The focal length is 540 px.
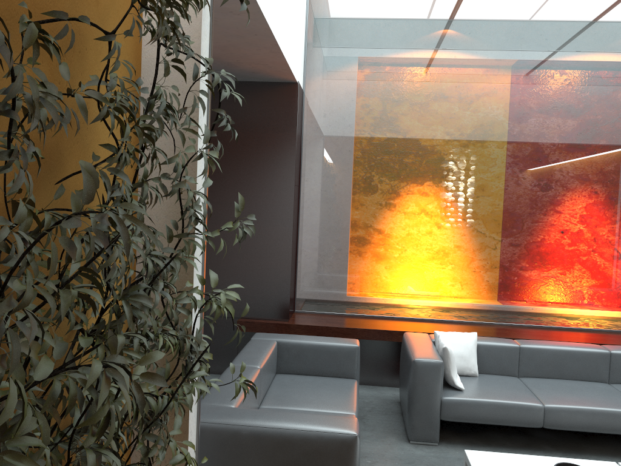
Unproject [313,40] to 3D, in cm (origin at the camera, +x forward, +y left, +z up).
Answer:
(578, -4, 207)

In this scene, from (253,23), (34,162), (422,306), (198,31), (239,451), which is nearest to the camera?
(34,162)

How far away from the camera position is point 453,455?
3957 millimetres

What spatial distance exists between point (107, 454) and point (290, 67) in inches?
169

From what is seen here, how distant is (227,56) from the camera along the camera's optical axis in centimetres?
451

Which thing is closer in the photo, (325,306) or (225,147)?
(225,147)

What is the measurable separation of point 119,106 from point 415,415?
3320mm

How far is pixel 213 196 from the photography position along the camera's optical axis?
17.9 feet

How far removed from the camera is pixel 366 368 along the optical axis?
5419 mm

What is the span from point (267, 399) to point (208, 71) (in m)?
2.61

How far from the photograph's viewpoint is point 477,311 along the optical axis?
18.9 ft

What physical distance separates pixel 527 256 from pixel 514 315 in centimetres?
64

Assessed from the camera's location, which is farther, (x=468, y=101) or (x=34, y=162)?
(x=468, y=101)

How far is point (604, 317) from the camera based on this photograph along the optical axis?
5.64 m

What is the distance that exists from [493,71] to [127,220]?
17.2ft

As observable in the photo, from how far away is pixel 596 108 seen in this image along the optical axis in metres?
5.55

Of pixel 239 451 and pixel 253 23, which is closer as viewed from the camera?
pixel 239 451

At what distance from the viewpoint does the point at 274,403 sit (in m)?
3.79

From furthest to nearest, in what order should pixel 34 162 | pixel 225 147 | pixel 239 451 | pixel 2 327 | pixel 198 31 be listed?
pixel 225 147, pixel 239 451, pixel 198 31, pixel 34 162, pixel 2 327

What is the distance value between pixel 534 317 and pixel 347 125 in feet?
9.34

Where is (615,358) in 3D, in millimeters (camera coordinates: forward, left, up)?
(4597, -2605, -1070)

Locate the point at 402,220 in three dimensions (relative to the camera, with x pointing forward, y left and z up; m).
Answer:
(5.78, -0.99, 0.13)

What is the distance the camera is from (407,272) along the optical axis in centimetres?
580
